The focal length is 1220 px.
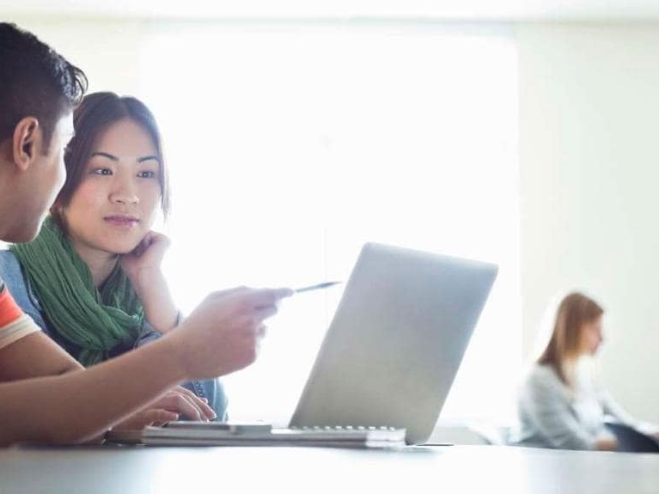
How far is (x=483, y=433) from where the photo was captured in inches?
186

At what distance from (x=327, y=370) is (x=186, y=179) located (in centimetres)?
480

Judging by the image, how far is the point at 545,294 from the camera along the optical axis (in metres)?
6.52

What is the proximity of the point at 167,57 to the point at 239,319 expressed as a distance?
5.26m

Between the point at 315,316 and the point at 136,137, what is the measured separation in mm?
3927

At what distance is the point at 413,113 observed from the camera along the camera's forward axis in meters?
6.47

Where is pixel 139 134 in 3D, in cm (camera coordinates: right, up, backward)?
(-39, 23, -249)

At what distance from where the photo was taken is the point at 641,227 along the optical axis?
262 inches

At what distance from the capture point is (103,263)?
250 cm

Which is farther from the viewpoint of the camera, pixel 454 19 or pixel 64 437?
pixel 454 19

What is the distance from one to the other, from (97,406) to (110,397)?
2cm

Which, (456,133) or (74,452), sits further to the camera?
(456,133)

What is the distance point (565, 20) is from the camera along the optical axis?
21.8 feet

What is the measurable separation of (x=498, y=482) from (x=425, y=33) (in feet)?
19.5

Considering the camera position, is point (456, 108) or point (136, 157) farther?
point (456, 108)

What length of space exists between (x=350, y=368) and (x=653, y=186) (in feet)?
17.6

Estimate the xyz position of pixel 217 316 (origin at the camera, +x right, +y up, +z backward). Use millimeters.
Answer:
(-128, -80, -1403)

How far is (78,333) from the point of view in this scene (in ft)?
7.48

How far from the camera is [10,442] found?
131 centimetres

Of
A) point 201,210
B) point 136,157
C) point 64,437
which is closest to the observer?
point 64,437

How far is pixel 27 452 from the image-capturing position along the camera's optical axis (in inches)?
42.9

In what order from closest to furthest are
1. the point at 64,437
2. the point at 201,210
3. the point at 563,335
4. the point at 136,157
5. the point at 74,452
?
1. the point at 74,452
2. the point at 64,437
3. the point at 136,157
4. the point at 563,335
5. the point at 201,210

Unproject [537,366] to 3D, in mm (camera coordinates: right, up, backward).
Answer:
(801, -460, -4713)
